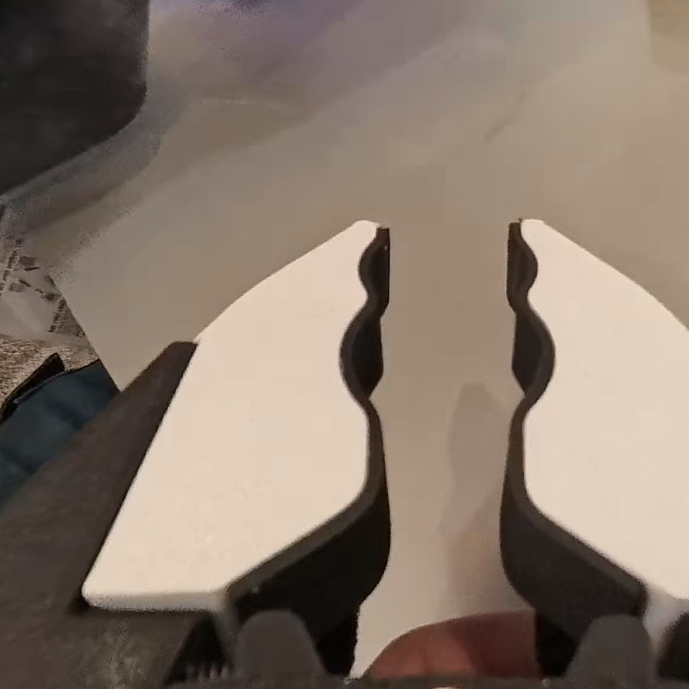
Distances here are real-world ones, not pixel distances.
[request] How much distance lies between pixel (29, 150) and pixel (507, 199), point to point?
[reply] roughly 20.4 cm
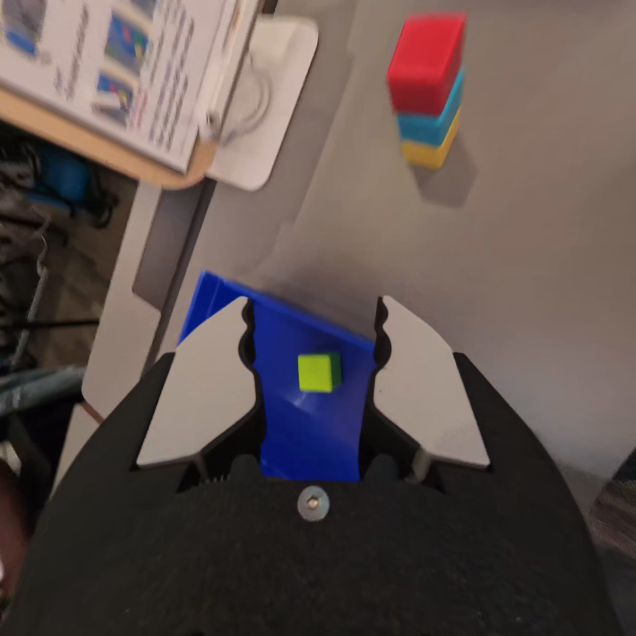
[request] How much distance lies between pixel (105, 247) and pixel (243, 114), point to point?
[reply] roughly 179.4 cm
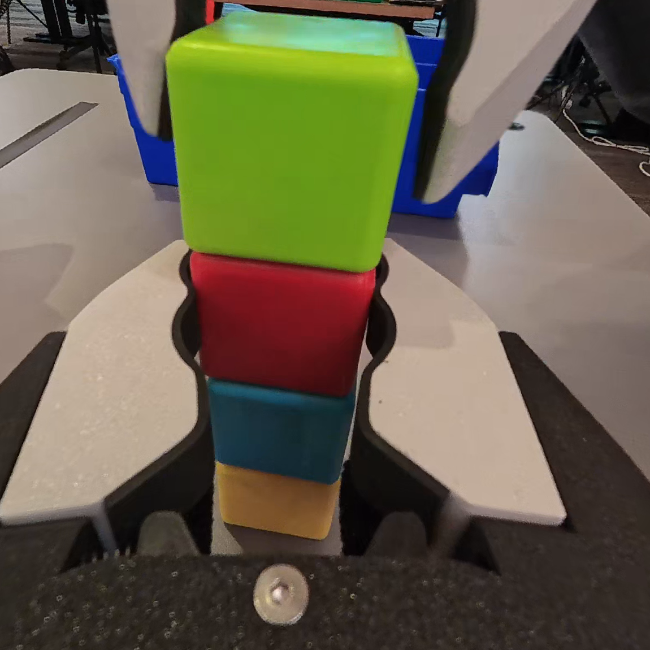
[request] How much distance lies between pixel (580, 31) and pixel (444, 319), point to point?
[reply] roughly 21.3 cm
